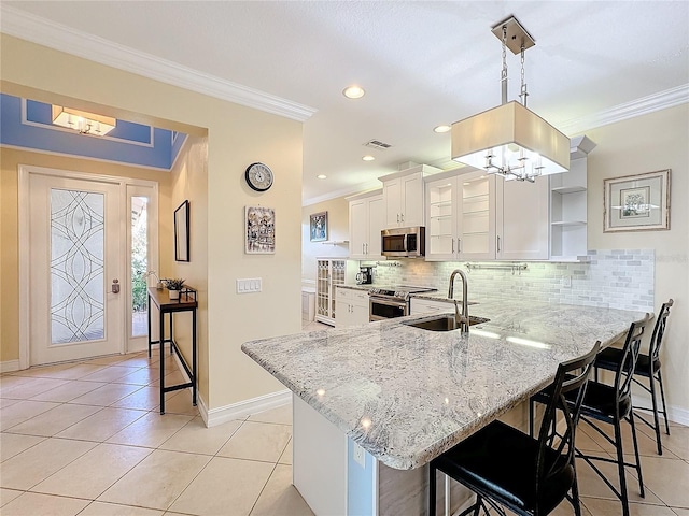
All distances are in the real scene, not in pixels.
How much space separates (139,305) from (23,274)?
121 cm

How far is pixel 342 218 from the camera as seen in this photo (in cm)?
618

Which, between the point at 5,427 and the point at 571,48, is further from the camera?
the point at 5,427

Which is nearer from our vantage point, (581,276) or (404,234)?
(581,276)

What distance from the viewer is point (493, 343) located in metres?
1.71

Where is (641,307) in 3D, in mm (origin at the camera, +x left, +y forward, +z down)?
(-2483, 2729, 419)

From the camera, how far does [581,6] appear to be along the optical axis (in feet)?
5.58

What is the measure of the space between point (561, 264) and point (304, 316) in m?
4.78

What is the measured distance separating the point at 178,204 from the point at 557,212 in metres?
4.13

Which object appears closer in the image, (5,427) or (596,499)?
(596,499)

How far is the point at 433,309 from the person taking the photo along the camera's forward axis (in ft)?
11.7

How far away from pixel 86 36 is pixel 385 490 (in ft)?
9.46

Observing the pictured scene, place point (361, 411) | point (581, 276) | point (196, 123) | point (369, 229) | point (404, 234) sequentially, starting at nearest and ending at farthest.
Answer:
point (361, 411), point (196, 123), point (581, 276), point (404, 234), point (369, 229)

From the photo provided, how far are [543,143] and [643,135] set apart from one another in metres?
1.78

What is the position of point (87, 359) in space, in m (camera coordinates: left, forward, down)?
(3.13, 3.98, 1.24)

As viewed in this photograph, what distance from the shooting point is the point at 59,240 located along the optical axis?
12.6ft

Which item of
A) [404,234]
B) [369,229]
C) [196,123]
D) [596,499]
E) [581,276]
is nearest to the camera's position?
[596,499]

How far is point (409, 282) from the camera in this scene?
4.80 meters

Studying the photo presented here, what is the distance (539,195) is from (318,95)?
221cm

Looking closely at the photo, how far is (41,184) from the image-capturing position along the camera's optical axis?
12.2 ft

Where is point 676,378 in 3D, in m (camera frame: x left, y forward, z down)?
(-2.65, 2.60, 0.97)

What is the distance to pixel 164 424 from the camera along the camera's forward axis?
2.52 m

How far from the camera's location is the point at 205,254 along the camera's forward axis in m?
2.54
